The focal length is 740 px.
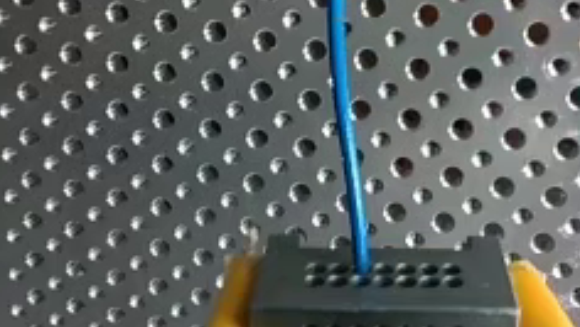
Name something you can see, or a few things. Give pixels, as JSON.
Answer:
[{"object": "grey rectangular connector", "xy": [384, 293]}]

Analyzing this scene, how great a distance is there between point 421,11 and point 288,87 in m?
0.06

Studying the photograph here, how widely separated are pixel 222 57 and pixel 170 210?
7.5cm

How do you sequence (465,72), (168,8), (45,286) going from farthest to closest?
(45,286) > (168,8) > (465,72)

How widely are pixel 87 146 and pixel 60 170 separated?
19 millimetres

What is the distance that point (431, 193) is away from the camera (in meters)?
0.29

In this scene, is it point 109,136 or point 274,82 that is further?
point 109,136

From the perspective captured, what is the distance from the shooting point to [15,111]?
331 millimetres

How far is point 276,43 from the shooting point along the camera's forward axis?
287 mm

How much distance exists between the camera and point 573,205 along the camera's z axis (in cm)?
27.5

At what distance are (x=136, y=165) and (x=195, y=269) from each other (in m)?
0.05

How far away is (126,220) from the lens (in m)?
0.34

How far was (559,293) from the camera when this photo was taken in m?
0.29

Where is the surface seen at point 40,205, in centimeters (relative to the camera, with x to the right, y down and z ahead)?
(-11.0, 1.9, 34.5)

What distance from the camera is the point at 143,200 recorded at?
1.079 ft

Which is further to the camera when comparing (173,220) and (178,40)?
(173,220)

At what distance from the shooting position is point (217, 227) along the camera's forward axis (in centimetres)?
32.3

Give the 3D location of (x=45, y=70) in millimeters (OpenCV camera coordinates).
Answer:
(-100, -38, 321)
